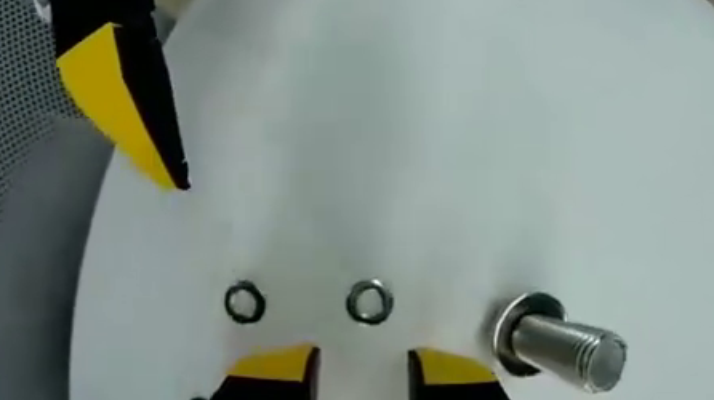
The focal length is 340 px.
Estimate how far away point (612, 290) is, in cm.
13.1
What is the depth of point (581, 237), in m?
0.137
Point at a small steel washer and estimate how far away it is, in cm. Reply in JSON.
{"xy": [364, 287], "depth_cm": 13.9}
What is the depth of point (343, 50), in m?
0.162
